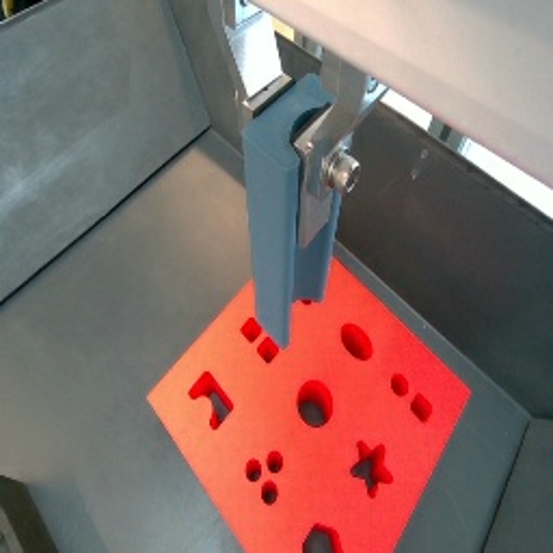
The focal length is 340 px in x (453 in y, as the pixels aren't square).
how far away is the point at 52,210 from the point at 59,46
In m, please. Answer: 0.150 m.
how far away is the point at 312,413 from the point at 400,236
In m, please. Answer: 0.182 m.
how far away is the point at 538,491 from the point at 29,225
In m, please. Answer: 0.588 m.
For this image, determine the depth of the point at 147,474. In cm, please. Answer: 34.7 cm.
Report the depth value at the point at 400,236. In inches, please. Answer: 15.3 in.
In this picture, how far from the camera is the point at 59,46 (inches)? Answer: 15.7 in.
